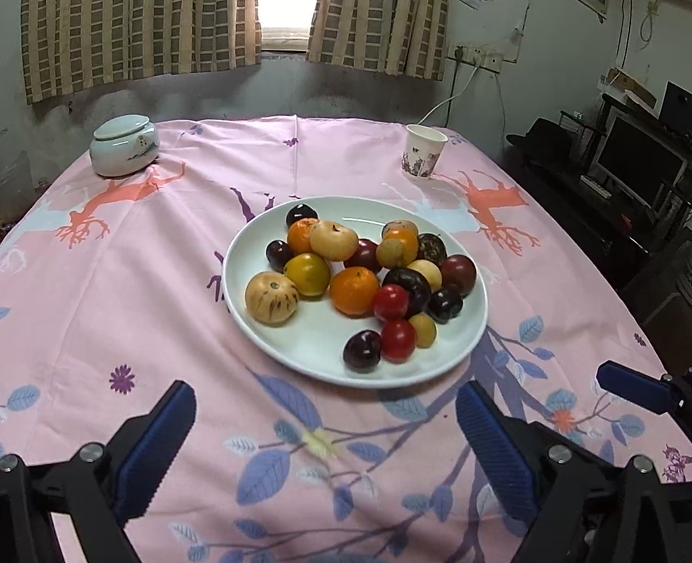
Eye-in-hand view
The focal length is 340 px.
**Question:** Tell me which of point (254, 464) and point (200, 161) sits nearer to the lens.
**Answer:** Point (254, 464)

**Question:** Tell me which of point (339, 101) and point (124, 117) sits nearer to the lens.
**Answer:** Point (124, 117)

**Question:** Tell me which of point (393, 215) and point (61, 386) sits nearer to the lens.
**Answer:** Point (61, 386)

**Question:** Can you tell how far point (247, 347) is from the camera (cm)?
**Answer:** Approximately 26.8 cm

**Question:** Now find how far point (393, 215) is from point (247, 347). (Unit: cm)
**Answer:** Approximately 23.9 cm

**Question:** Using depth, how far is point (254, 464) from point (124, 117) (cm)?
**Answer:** Approximately 60.0 cm

